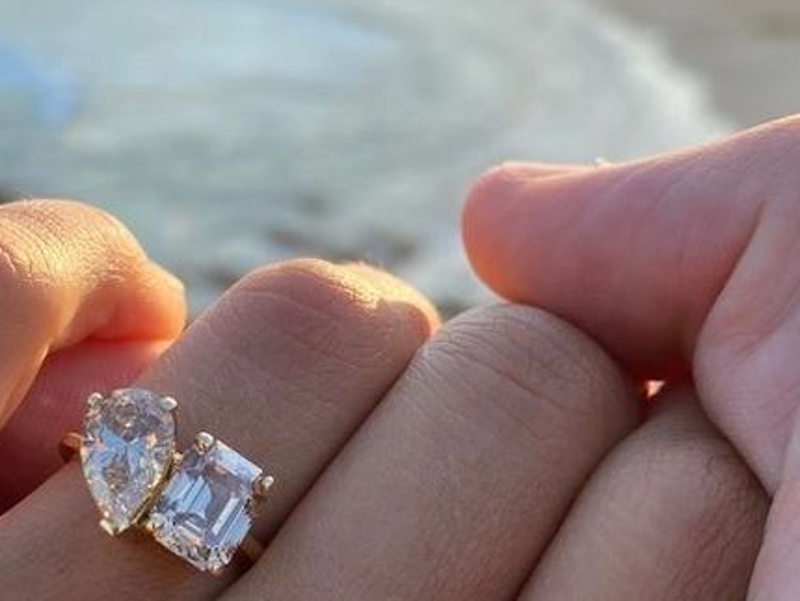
Is the gap between the camera and the engagement ring smaller than 39 cm?
yes

Check whether the distance from the camera to the sparkling gemstone located at <125, 453> is below 10 cm.
no

The spot at pixel <467, 374> is how far from the camera?
19.7 cm

Range to the spot at pixel <562, 568>?
18.8 cm

How far does the spot at pixel <510, 335> lie from the point of view of this shot?
20.2 cm

